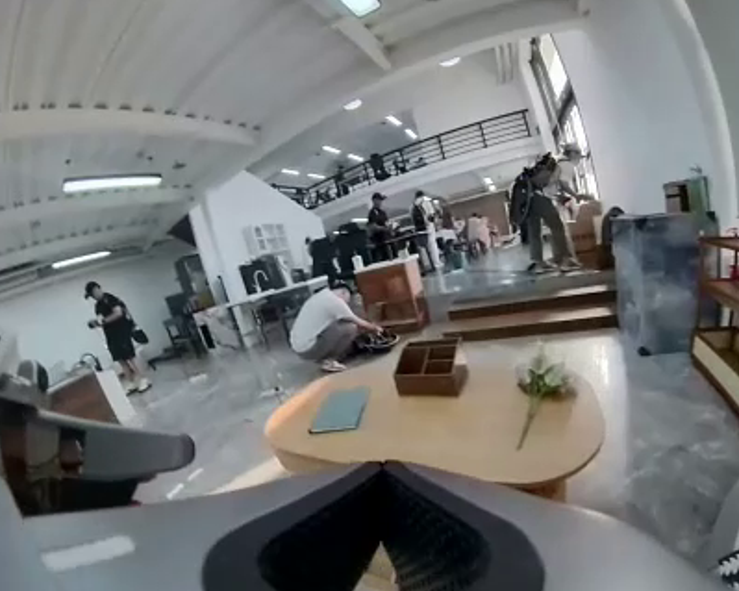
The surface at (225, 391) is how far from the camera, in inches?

99.5 in

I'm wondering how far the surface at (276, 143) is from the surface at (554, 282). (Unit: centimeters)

345.2 cm

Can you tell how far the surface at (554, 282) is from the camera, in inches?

90.2 in

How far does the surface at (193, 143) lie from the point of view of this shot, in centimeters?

289.9 cm

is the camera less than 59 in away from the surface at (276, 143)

nope

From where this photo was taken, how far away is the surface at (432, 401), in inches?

28.9 in

